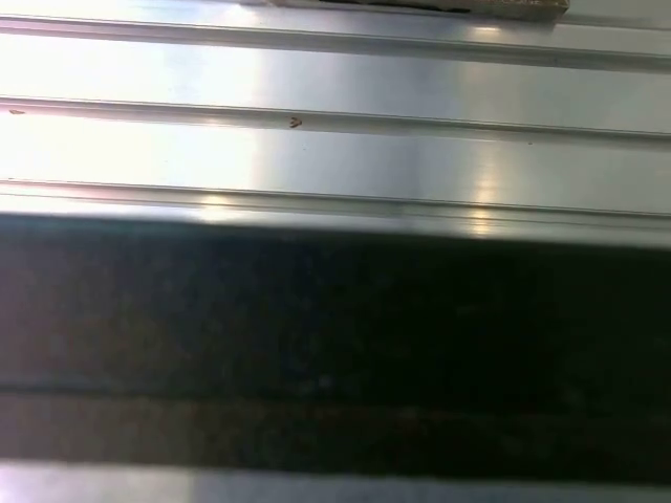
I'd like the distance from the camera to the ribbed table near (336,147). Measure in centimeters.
About 20.0 cm.
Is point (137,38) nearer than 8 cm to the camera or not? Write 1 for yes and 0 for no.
0
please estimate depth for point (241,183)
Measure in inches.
About 7.8 in.
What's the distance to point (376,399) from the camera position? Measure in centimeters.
About 13.9 cm.
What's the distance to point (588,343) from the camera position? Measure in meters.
About 0.147 m.
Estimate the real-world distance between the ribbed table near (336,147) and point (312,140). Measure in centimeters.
About 1.1 cm.
